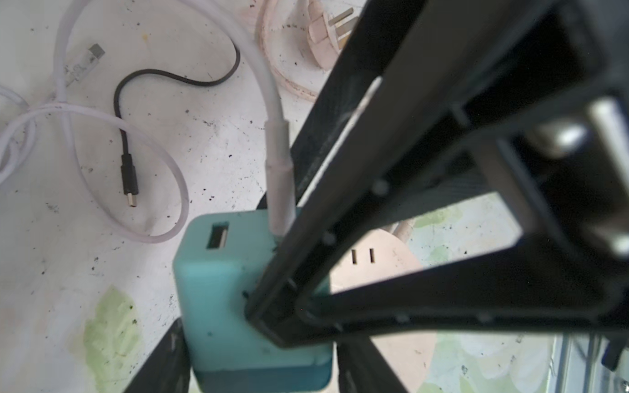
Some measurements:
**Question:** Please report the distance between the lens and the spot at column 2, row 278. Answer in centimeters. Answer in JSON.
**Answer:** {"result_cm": 14.1}

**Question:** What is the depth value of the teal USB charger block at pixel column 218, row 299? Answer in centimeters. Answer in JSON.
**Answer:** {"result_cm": 7.7}

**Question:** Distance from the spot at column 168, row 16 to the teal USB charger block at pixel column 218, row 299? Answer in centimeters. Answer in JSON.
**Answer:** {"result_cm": 19.4}

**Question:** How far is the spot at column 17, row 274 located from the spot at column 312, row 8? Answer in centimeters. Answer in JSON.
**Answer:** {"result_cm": 24.2}

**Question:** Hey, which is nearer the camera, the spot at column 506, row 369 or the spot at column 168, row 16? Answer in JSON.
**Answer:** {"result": "spot at column 168, row 16"}

